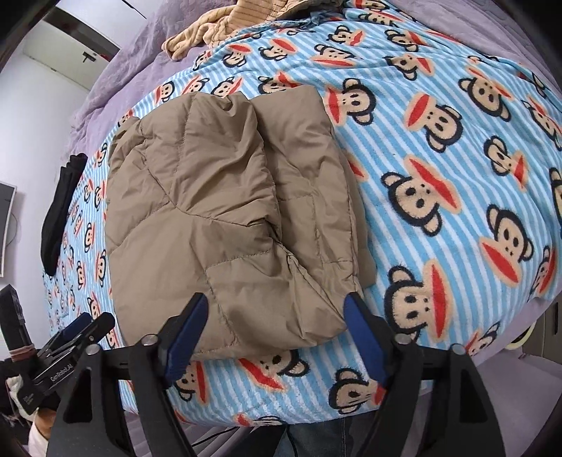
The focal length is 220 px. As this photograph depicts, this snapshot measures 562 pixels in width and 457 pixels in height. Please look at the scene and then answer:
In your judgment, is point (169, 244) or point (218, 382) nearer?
point (169, 244)

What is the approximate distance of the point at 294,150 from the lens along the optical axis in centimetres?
18.0

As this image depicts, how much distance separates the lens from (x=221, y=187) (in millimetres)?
164

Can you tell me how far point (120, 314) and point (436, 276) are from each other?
0.976 ft

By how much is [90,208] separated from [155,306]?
1.822ft

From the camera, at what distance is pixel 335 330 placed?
0.437 feet

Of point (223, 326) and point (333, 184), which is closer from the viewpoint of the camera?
point (223, 326)

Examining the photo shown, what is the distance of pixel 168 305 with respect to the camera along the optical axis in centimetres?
14.1

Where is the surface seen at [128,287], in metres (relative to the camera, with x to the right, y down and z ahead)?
(-0.136, 0.044, 0.162)

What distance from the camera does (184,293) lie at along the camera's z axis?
14.2 cm

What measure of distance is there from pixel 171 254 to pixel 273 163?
11.9cm

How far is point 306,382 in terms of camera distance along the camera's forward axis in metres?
0.188

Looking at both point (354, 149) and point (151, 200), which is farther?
point (354, 149)

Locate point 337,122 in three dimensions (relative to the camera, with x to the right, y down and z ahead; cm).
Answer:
(8.0, -15.0, 23.7)

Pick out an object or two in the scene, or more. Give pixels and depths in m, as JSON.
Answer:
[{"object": "jacket", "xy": [225, 210], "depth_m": 0.155}]

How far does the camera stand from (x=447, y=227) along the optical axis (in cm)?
15.8

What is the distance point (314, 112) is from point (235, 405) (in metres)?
0.329

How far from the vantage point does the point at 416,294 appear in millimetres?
164
